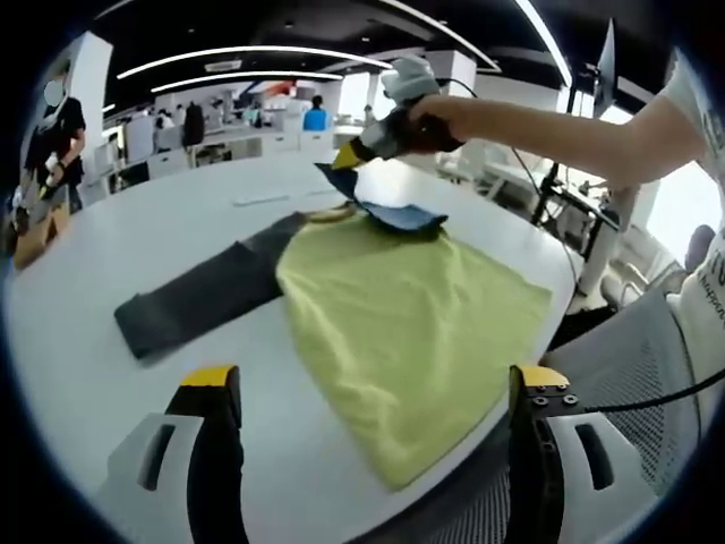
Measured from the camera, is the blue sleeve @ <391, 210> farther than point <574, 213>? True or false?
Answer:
False.
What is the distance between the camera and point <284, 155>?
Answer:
About 0.921 metres.
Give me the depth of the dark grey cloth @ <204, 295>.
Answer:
Its depth is about 0.238 metres.
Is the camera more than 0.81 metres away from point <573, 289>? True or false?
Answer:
False.
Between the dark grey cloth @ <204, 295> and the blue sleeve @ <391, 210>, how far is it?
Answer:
Just about 0.390 metres.
